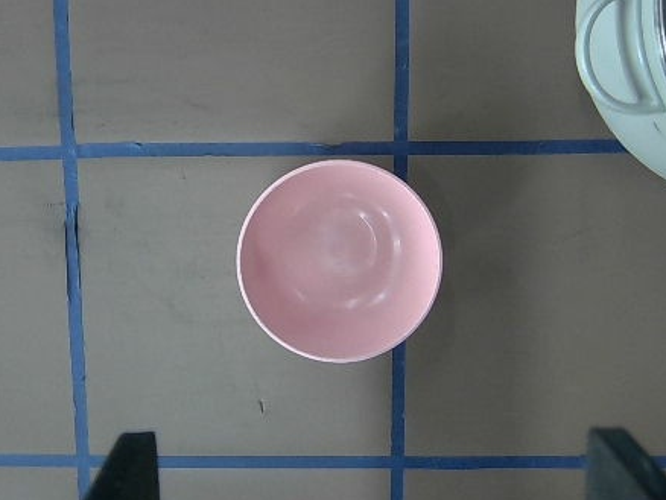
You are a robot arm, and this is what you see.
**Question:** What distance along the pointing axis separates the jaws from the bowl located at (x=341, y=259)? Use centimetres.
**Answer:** 35

